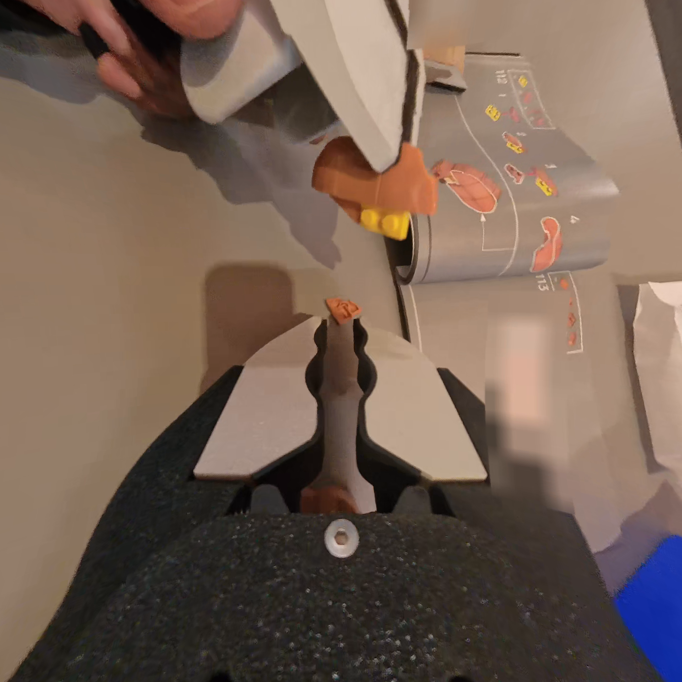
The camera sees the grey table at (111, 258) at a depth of 15.5 centimeters.
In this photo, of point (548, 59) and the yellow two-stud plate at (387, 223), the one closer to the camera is the yellow two-stud plate at (387, 223).
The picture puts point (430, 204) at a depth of 7.7 centimeters.
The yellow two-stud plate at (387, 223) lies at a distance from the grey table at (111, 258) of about 15.5 centimeters.
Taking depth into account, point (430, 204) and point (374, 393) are 5.5 centimeters apart.
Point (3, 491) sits 13.7 centimeters from the camera.
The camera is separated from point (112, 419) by 14.8 centimeters.
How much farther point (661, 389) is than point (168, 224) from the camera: 2.5 centimeters.
